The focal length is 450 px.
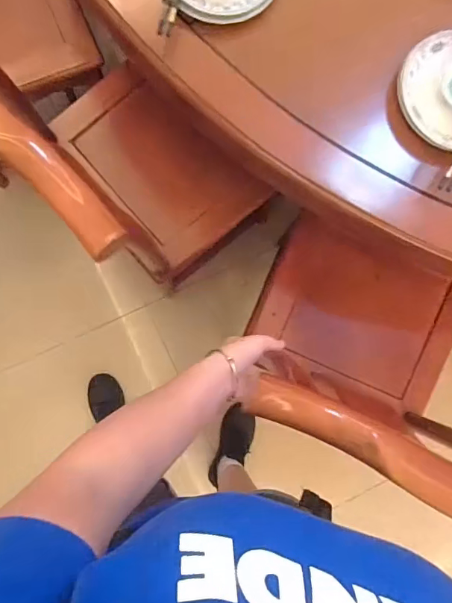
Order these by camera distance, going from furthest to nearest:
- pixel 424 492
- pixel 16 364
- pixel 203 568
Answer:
pixel 16 364
pixel 424 492
pixel 203 568

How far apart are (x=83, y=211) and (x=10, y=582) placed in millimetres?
291

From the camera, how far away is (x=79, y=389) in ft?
4.725

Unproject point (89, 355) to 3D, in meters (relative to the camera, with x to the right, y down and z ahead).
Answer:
(-0.440, 0.178, 1.444)

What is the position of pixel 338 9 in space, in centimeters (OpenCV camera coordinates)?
(19.6, -50.7, 82.2)

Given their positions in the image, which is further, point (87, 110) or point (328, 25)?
point (87, 110)

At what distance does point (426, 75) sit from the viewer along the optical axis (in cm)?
63.7

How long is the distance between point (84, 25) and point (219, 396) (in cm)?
85.5

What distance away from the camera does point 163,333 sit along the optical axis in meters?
1.314

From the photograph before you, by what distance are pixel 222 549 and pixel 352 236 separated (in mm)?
824

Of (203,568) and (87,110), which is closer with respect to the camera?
(203,568)

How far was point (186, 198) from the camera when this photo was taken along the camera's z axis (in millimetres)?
944

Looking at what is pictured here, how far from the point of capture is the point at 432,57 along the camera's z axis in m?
0.627

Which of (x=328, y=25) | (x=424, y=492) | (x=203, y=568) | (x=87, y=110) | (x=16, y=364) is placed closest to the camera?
(x=203, y=568)

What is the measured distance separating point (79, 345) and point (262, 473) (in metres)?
0.695

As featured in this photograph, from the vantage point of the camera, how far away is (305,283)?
3.173 ft

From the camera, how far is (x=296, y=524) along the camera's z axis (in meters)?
0.259

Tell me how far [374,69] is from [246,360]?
644 mm

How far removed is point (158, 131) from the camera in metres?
0.893

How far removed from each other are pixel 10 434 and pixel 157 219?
2.900 feet

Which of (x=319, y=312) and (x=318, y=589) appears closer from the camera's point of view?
(x=318, y=589)

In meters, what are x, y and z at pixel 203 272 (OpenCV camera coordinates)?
(-0.065, -0.081, 1.308)

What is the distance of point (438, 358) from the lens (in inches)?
38.18
